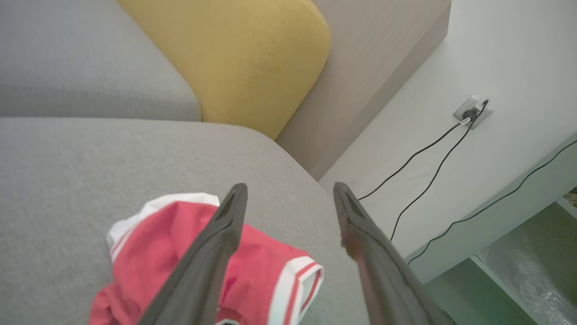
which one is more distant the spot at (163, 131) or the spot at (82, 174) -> The spot at (163, 131).
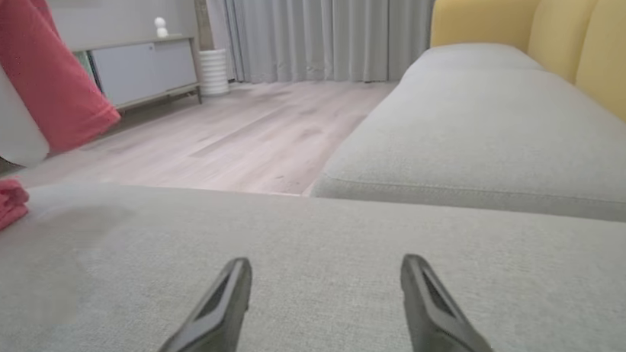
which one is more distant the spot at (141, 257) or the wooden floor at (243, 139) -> The wooden floor at (243, 139).
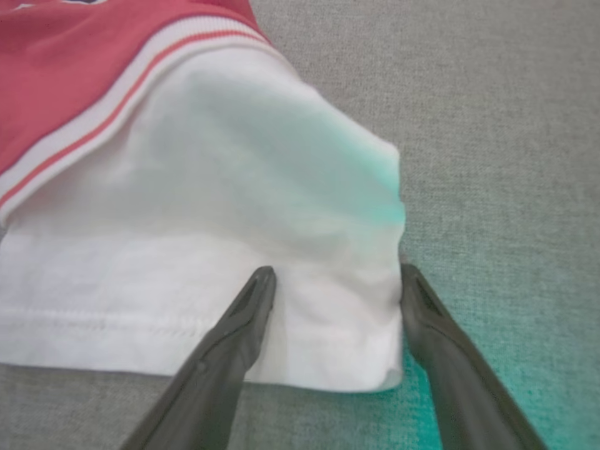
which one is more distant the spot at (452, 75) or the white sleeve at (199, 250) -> The spot at (452, 75).
